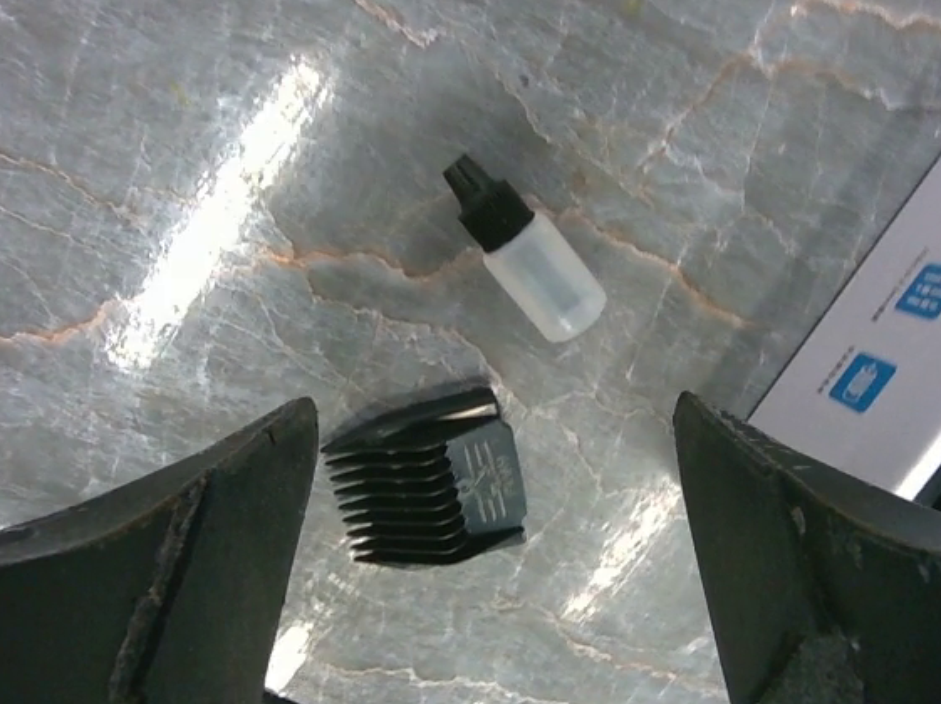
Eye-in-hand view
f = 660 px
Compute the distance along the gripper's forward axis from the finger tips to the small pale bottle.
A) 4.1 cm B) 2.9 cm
A) 4.1 cm
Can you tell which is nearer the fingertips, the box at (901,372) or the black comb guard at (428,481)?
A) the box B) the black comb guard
B) the black comb guard
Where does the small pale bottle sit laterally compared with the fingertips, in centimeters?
right by 0.9 cm
